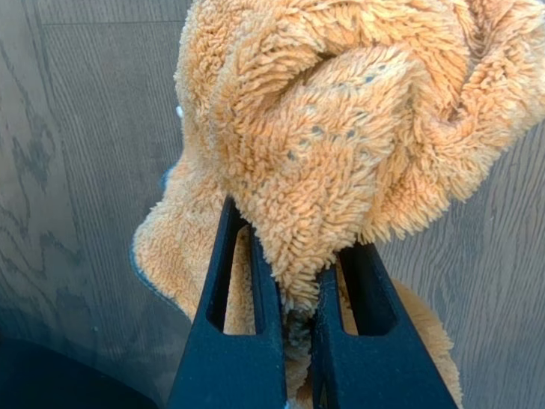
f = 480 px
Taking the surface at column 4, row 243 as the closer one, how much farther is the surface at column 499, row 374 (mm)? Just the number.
81
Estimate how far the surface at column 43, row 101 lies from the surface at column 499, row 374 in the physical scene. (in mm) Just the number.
544
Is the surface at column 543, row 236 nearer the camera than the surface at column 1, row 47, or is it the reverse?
surface at column 1, row 47
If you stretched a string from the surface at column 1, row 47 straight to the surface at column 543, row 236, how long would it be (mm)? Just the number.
517
